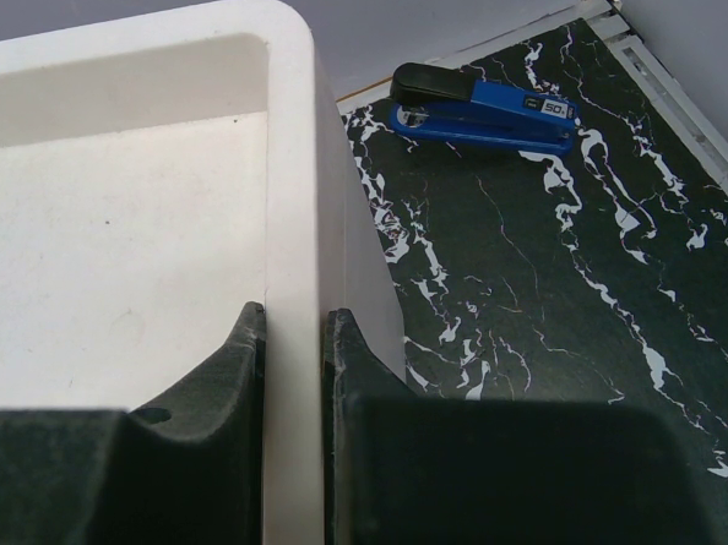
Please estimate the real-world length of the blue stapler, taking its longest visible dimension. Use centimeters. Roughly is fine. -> 15 cm
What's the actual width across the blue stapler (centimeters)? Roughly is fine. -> 5 cm
